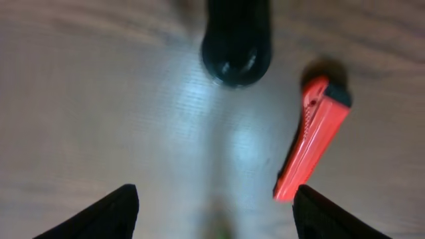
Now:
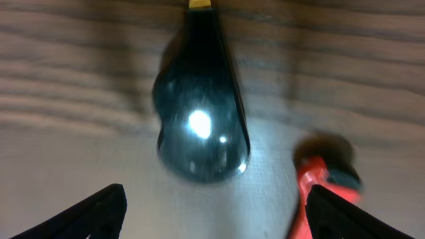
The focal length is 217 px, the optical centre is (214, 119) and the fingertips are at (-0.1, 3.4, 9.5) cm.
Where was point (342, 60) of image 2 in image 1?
out of view
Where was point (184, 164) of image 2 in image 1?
[219, 64]
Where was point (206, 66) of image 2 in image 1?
out of view
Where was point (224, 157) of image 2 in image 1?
[251, 59]
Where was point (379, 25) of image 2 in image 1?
out of view
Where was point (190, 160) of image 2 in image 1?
[226, 60]
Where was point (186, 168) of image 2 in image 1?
[221, 68]
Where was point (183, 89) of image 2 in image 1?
out of view
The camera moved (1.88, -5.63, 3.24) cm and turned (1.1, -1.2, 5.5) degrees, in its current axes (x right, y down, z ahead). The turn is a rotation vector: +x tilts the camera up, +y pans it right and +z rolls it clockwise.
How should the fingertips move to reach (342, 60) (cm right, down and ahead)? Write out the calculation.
Same point in image 1: out of view, so can't triangulate
Depth by eye ≈ 9.7 cm
Right of the camera = (x − centre x) × depth / focal length = (342 − 214) × 9.7 / 217 = 5.7 cm
Down from the camera = (y − centre y) × depth / focal length = (60 − 119) × 9.7 / 217 = -2.6 cm
From the fingertips = (right, down, depth) − fingertips = (5.7, -2.6, 9.7) − (-0.1, 3.4, 9.5) = (5.8, -6.0, 0.2) cm
Between the fingers? no
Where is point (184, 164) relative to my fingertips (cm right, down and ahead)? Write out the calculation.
Same point in image 1: (219, 64)
Lens distortion: small
Without the rotation = (219, 64) rotated by (-1.1, 1.2, -5.5) degrees = (218, 68)
Parallax in y = 68 − 164 = -96 px
Pixels from centre = 68 − 119 = -51 px
Depth = (focal length × move down − pixels from centre × move ahead) / parallax = (217 × (-5.63) − (-51) × 3.24) / (-96) = (-1221.71 − (-165.24)) / (-96) = -1056.47 / (-96) = 11.0 cm
Right of the camera = (x − centre x) × depth / focal length = (184 − 214) × 11.0 / 217 = -1.5 cm
Down from the camera = (y − centre y) × depth / focal length = (164 − 119) × 11.0 / 217 = 2.3 cm
From the fingertips = (right, down, depth) − fingertips = (-1.5, 2.3, 11.0) − (-0.1, 3.4, 9.5) = (-1.4, -1.1, 1.5) cm
Between the fingers? no
